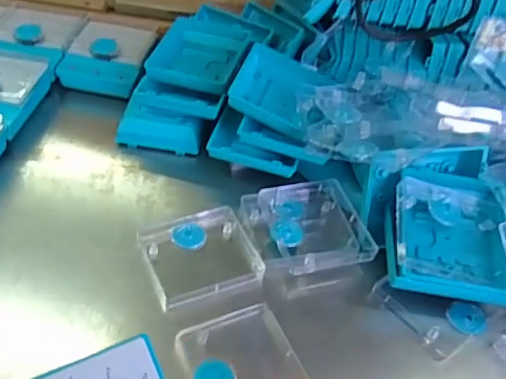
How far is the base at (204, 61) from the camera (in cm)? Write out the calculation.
Edge pixels: (157, 44), (239, 65)
Real size: about 10.0 cm
Apparent size = sqrt((239 - 157)^2 + (65 - 44)^2) = 85 px
Focal length: about 490 px
Distance = focal length * real size / apparent size = 490 * 10.0 / 85 = 57.6 cm
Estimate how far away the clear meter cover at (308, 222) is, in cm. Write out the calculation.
Edge pixels: (250, 239), (359, 217)
Real size: about 11.0 cm
Apparent size = sqrt((359 - 250)^2 + (239 - 217)^2) = 111 px
Distance = focal length * real size / apparent size = 490 * 11.0 / 111 = 48.6 cm
